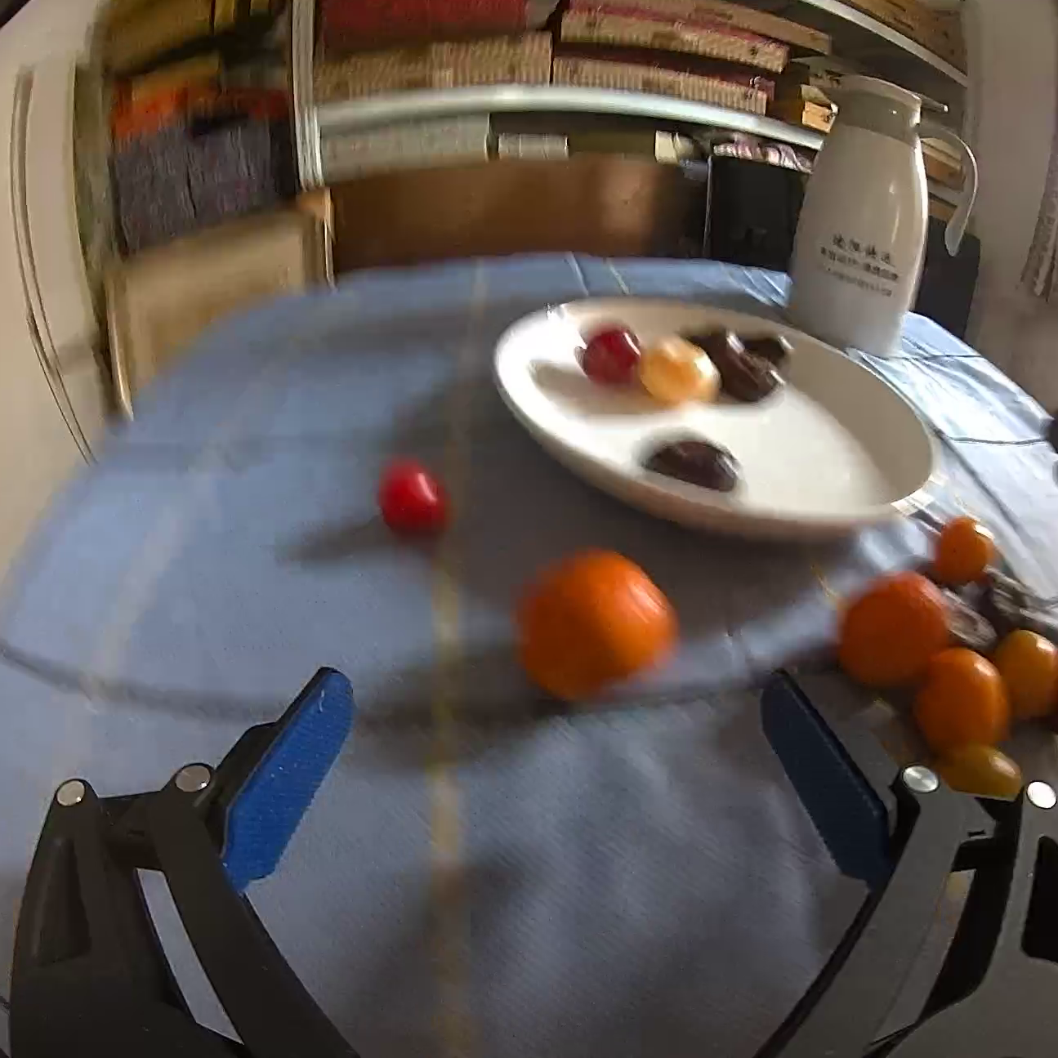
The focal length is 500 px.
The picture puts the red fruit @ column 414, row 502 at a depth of 200 mm.
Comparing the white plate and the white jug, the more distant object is the white jug.
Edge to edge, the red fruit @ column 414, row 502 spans 29 mm.
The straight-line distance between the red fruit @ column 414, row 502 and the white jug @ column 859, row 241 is 453 mm.
